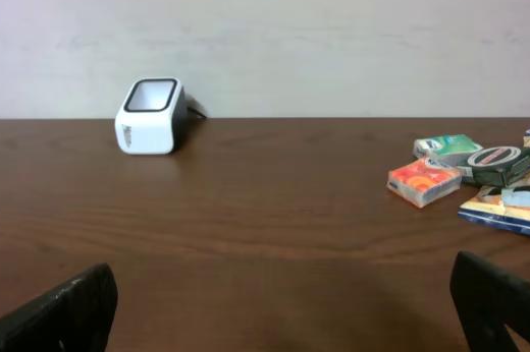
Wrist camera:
Measured left/right from the fingertips, the tin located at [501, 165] sits 0.254 m right.
The along-axis distance from the fingertips to the orange packet works out to 0.268 m.
The TCP must translate sideways to align with the orange packet, by 0.169 m right.
